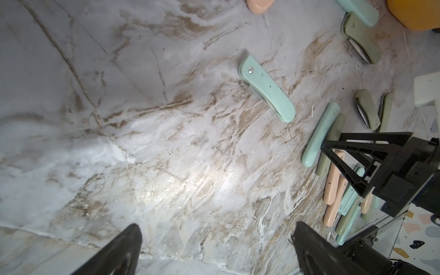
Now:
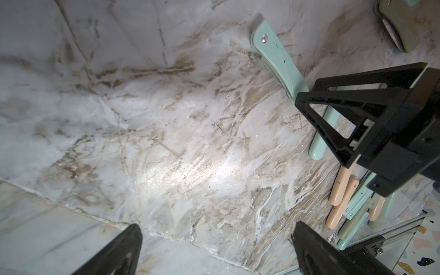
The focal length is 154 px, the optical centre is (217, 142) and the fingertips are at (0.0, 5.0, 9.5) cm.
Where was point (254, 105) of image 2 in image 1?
[247, 125]
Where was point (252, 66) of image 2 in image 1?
[243, 92]
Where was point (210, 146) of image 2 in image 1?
[211, 167]
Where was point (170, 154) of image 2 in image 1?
[175, 180]
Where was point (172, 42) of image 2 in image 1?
[171, 81]
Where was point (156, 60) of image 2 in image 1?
[157, 98]
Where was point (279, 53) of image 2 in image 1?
[265, 80]
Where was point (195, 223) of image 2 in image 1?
[203, 241]
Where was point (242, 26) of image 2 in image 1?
[231, 60]
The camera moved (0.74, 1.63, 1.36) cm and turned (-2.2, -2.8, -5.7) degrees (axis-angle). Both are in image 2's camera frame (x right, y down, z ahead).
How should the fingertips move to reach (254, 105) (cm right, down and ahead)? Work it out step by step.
Match in image 1: (247, 125)
Lens distortion: small
Corrected for the turn = (247, 125) rotated by (2.2, 2.8, 5.7) degrees = (257, 122)
Shift in y = 122 − 105 = 17 px
Pixels from centre = 122 − 142 = -20 px
Depth = (focal length × move down − pixels from centre × move ahead) / shift = (154 × 1.63 − (-20) × 1.36) / 17 = (251.02 − (-27.2)) / 17 = 278.22 / 17 = 16.4 cm
Right of the camera ≈ 3.9 cm
Down from the camera ≈ -3.7 cm
Offset = (right, down, depth) − fingertips = (3.9, -3.7, 16.4) − (0.0, 5.0, 9.5) = (3.9, -8.7, 6.9) cm
Between the fingers? no
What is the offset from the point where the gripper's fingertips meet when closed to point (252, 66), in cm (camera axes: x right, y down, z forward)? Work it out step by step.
Match in image 1: (243, 92)
Lens distortion: small
Corrected for the turn = (243, 92) rotated by (2.2, 2.8, 5.7) degrees = (256, 88)
Shift in y = 88 − 66 = 22 px
Pixels from centre = 88 − 142 = -54 px
Depth = (focal length × move down − pixels from centre × move ahead) / shift = (154 × 1.63 − (-54) × 1.36) / 22 = (251.02 − (-73.44)) / 22 = 324.46 / 22 = 14.7 cm
Right of the camera ≈ 3.4 cm
Down from the camera ≈ -6.8 cm
Offset = (right, down, depth) − fingertips = (3.4, -6.8, 14.7) − (0.0, 5.0, 9.5) = (3.4, -11.8, 5.2) cm
Between the fingers? no
